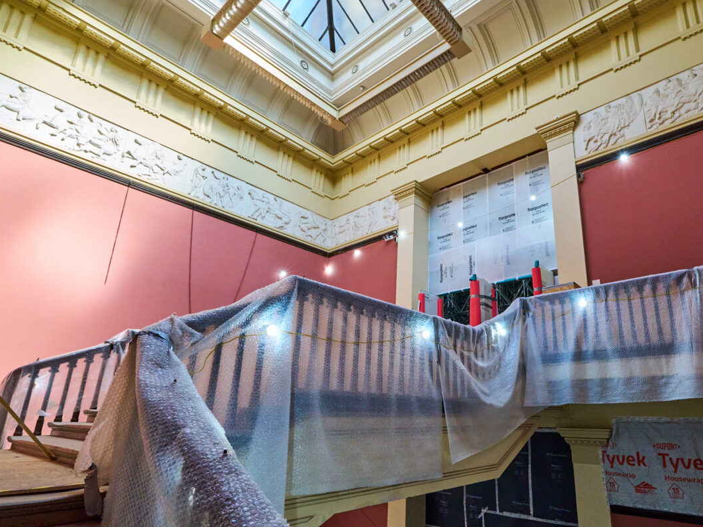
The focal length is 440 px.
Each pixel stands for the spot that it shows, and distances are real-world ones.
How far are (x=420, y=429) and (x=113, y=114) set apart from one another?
17.5ft

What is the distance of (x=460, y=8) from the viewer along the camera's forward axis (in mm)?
5514

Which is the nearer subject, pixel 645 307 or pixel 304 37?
pixel 645 307

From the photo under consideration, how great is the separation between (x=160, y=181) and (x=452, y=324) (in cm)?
447

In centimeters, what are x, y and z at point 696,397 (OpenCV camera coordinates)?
(214, 82, 231)

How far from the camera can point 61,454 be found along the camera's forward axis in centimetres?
261

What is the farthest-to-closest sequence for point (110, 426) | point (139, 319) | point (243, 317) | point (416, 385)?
point (139, 319) → point (416, 385) → point (243, 317) → point (110, 426)

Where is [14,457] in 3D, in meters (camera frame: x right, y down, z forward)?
(-1.83, 1.11, 2.85)

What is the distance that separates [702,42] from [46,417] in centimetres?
700

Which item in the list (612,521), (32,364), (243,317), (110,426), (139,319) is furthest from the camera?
(139,319)

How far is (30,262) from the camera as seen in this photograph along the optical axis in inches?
196

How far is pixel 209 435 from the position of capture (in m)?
1.24

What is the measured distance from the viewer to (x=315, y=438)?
7.20ft

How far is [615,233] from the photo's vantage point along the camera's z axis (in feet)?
13.2

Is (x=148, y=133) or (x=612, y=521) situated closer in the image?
(x=612, y=521)

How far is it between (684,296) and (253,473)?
2752 mm

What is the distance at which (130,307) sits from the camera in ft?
17.7

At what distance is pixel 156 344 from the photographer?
1.75 metres

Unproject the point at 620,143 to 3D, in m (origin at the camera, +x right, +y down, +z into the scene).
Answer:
(2.89, -1.28, 4.28)

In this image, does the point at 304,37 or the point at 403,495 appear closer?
the point at 403,495

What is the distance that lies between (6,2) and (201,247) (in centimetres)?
307

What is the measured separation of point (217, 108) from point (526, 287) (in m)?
4.84

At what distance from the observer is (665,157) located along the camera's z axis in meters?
3.89
